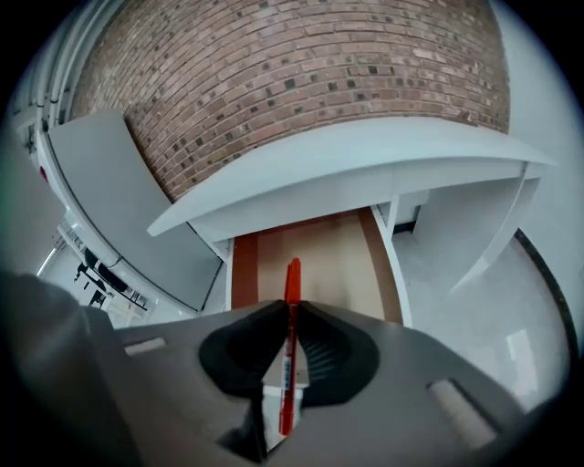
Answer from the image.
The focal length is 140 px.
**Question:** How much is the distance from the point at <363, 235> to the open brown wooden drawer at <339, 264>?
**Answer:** 91 millimeters

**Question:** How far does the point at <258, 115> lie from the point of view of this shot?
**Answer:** 521 millimeters

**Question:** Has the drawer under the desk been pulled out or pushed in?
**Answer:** The drawer has been pulled out.

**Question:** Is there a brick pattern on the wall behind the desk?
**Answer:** Yes, the wall behind the desk has a brick pattern.

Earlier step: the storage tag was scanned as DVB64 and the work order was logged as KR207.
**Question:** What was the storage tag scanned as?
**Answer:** DVB64

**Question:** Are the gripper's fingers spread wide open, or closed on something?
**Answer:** Closed on something

